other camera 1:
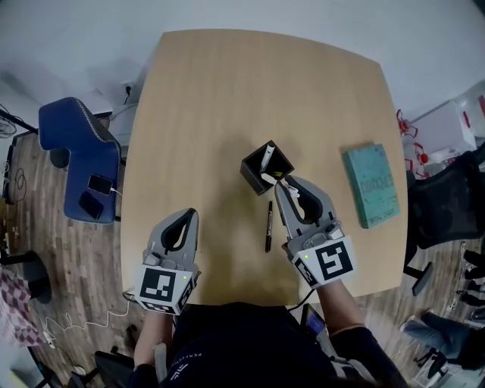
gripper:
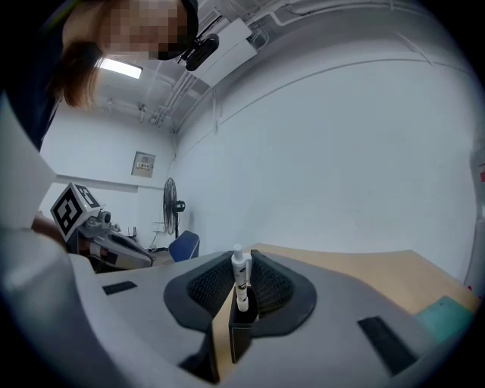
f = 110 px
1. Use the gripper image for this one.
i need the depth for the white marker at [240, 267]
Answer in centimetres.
Depth: 9.1 centimeters.
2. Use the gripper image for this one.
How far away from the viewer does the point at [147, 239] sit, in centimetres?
Depth: 195.0 centimeters.
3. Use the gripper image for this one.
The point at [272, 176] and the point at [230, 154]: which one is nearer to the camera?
I'd say the point at [272, 176].
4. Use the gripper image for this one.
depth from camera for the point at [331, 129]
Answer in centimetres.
Looks like 55.8 centimeters.
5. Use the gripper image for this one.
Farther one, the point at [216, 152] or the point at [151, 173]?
The point at [151, 173], I'd say.
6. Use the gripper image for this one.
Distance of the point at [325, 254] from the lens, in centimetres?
49.0 centimeters, roughly.
